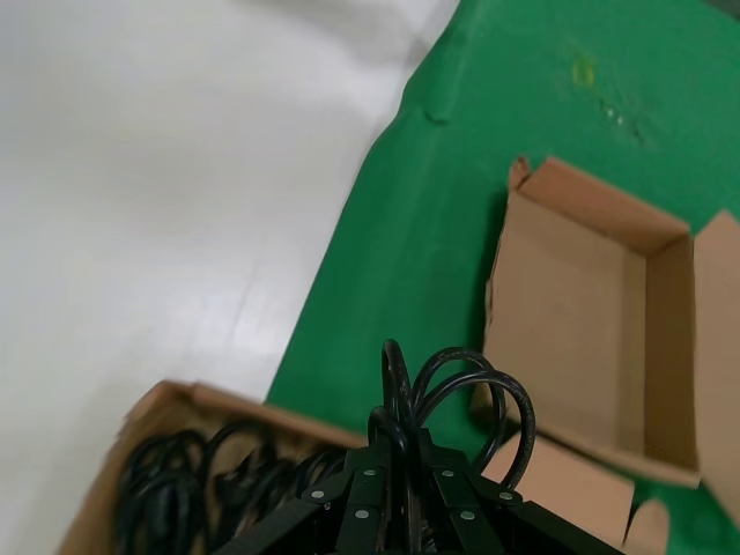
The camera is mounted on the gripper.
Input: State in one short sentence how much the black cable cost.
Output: The photo can't tell me what the cable cost.
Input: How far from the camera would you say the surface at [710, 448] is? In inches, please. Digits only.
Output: 15.0
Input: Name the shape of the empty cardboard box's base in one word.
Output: Rectangular
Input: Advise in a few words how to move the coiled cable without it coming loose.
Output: Grip the whole bundle firmly, lift slowly.
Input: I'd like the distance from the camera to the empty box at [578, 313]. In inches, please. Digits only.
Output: 17.6
